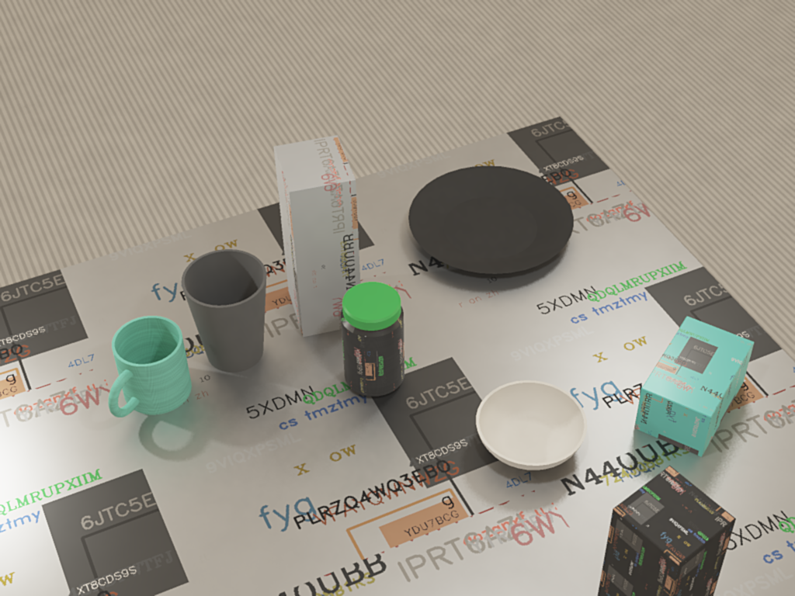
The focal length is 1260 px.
Is the plate at [491, 220] more than 0.8 m from where the picture was taken? True or false? True
the depth at the bowl at [531, 424]? Round it. 1.3 m, roughly.
What's the depth to the spot at [761, 310]? Round it. Around 2.7 m.
